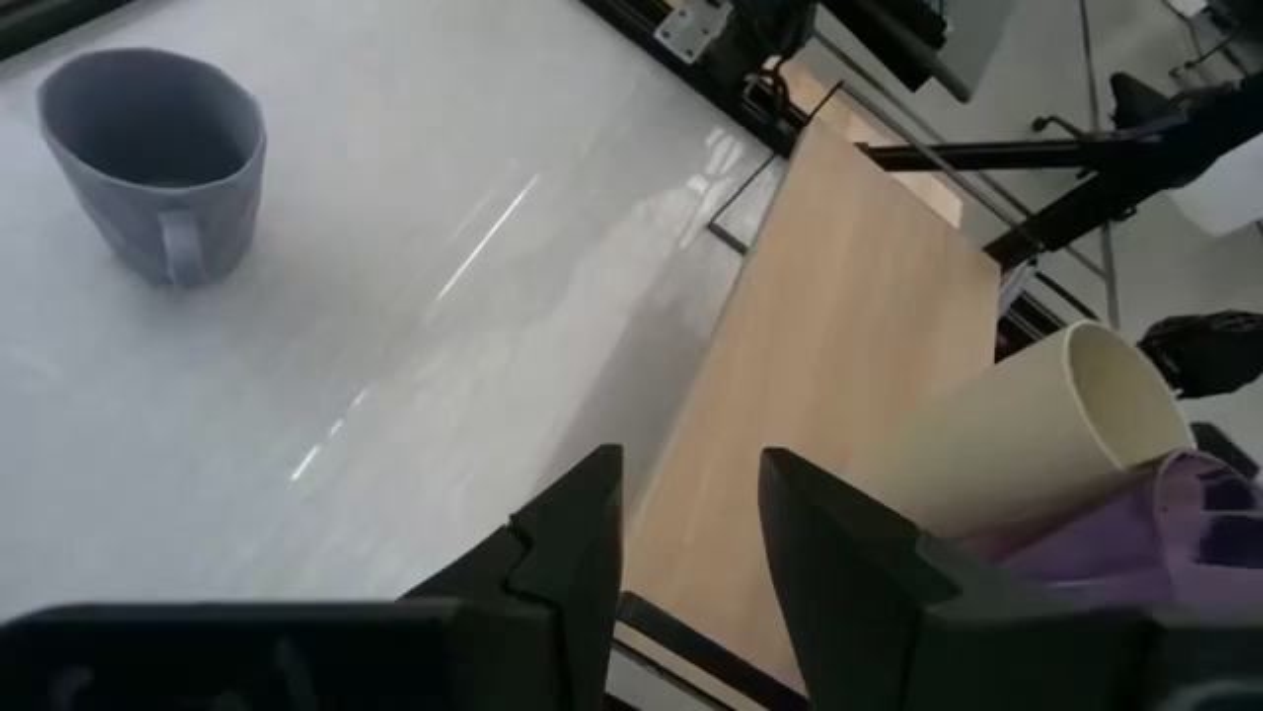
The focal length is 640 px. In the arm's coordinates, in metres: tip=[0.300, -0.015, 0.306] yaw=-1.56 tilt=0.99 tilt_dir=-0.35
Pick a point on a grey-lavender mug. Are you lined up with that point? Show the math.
Grey-lavender mug: at (150, 125)
Where the gripper would land if lowered vertically: (384, 662)
Offset right in the image: about -0.184 m
Offset up in the image: about 0.249 m
Image right, in the arm's axes = (cos(yaw), sin(yaw)) = (cos(-1.56), sin(-1.56)) = (0.011, -1.000)
Image up, in the arm's axes = (-sin(yaw), cos(yaw)) = (1.000, 0.011)
Move = offset right * image right + offset up * image up = -0.184 * (0.011, -1.000) + 0.249 * (1.000, 0.011) = (0.247, 0.187) m
New position = tip + move = (0.300, -0.015) + (0.247, 0.187) = (0.547, 0.172) m
Length of the move = sqrt(0.247^2 + 0.187^2) = 0.310 m
Lined up (within 0.02 m)? 0.310 >= 0.02, so no
